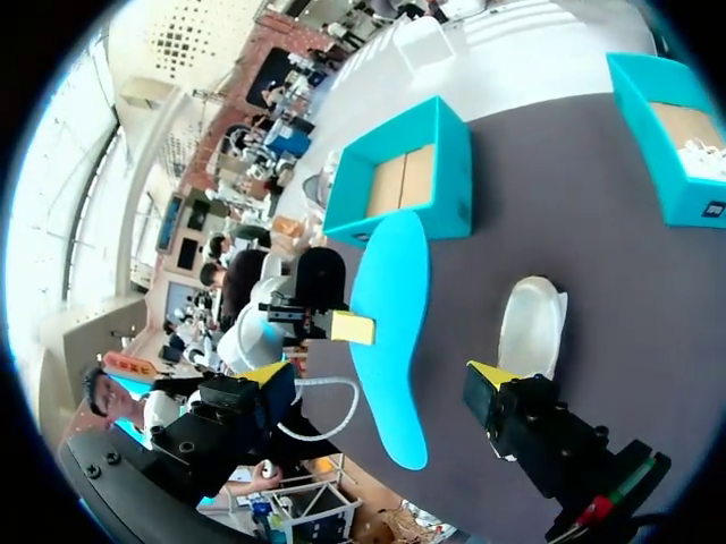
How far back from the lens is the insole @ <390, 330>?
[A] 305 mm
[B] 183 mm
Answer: B
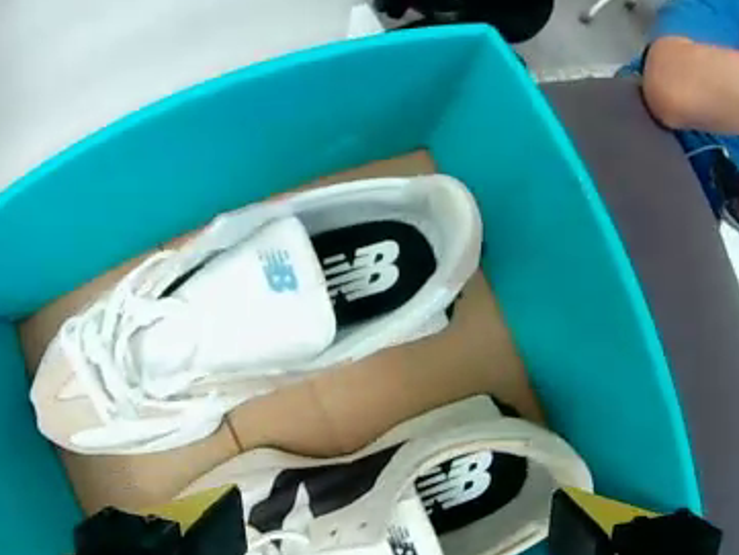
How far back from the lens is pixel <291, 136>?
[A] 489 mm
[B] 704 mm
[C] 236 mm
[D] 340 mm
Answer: C
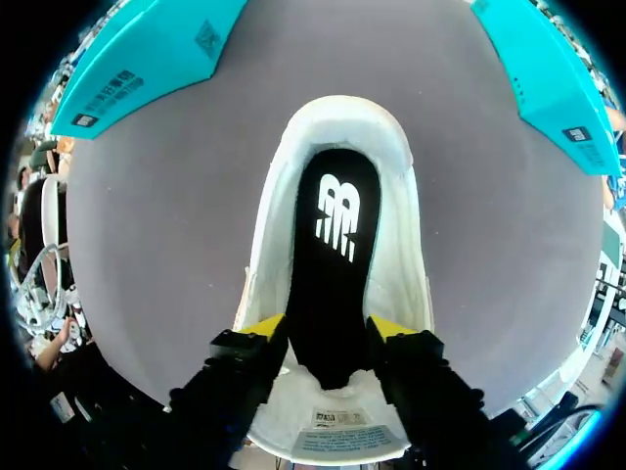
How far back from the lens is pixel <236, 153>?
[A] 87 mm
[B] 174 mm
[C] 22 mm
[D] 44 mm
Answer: B
